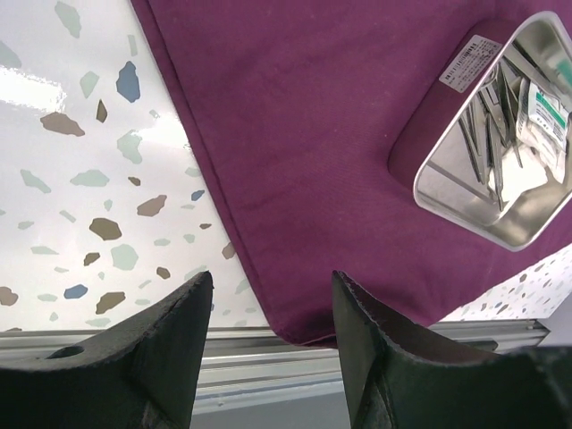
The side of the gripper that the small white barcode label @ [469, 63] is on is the right.
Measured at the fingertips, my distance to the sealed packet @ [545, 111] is 330 millimeters.
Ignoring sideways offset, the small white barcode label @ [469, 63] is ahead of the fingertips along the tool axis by 174 millimeters.
